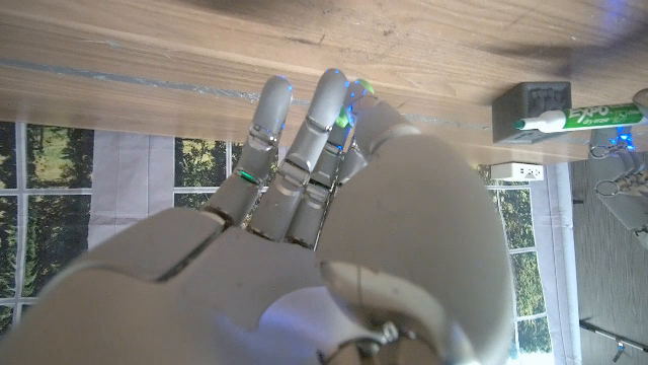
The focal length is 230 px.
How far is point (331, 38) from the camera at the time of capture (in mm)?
196

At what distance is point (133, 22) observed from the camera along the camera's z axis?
18.3 cm

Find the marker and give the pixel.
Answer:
(572,115)

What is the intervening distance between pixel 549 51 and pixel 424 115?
15.5 cm

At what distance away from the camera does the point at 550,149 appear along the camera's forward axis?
545 millimetres

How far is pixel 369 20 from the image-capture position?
0.177 metres

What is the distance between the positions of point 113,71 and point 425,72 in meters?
0.343

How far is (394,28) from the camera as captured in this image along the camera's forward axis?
0.185 meters

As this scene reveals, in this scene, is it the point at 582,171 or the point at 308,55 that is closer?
the point at 308,55

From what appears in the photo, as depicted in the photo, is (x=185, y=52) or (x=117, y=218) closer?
(x=185, y=52)

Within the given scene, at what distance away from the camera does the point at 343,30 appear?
0.616 feet

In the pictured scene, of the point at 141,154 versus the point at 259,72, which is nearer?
the point at 259,72

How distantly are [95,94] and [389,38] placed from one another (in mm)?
383

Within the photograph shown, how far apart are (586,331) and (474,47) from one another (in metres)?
2.080

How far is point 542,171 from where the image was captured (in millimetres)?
717

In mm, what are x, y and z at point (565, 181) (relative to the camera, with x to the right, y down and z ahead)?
(800, -27, 763)

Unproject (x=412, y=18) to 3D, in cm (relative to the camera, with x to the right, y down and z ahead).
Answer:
(6.5, -12.2, 17.4)

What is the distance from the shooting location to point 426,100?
0.308 meters
